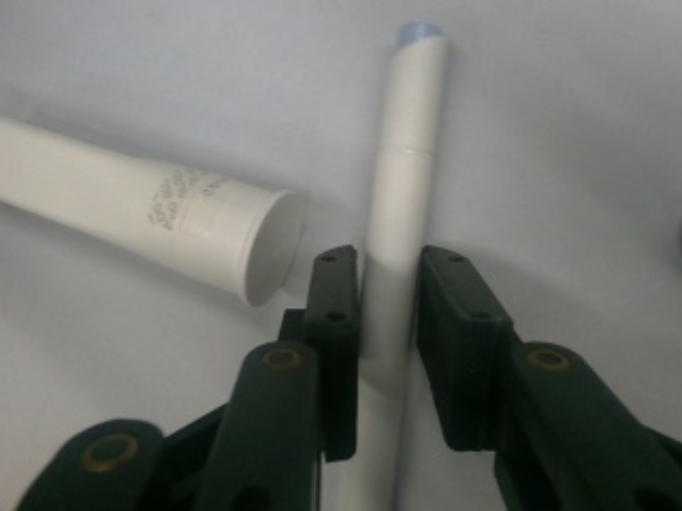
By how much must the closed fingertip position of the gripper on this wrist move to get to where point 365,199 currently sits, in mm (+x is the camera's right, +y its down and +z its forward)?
(-2, -20, 1)

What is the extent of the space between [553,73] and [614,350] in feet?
0.213

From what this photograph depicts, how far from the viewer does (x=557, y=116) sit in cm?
10.7

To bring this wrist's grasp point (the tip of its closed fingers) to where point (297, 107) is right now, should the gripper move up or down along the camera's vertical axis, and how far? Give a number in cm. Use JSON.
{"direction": "up", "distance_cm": 4.4}

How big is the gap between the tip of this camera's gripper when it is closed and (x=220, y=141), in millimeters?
54

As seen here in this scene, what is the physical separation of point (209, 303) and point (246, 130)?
46 millimetres

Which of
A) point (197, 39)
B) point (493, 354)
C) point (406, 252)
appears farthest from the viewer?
point (197, 39)

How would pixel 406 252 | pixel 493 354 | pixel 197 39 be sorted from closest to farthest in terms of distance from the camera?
1. pixel 493 354
2. pixel 406 252
3. pixel 197 39

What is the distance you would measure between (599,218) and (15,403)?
0.525 ft

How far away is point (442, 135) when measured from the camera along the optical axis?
11.1cm

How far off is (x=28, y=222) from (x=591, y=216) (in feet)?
0.480

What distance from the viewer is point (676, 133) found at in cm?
10.2

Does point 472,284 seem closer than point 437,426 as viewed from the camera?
Yes

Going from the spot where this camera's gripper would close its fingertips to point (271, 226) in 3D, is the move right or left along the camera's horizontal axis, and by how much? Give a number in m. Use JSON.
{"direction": "left", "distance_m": 0.023}

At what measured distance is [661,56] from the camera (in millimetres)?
103

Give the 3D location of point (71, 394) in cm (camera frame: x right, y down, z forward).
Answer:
(-7.4, 3.8, 12.6)

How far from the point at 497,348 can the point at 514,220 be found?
0.049 m

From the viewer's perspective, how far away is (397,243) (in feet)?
0.302

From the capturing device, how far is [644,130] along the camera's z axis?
0.339ft

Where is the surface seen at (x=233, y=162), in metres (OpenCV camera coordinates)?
(-0.028, -0.024, 0.120)

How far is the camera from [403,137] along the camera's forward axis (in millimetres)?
102

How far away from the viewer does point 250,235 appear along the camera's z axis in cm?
9.2

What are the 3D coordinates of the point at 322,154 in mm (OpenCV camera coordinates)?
(-5, -25, 116)

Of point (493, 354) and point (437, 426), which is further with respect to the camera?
point (437, 426)

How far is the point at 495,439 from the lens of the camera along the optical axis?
0.231 feet

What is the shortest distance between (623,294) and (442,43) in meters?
0.070

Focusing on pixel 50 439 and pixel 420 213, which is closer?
pixel 420 213
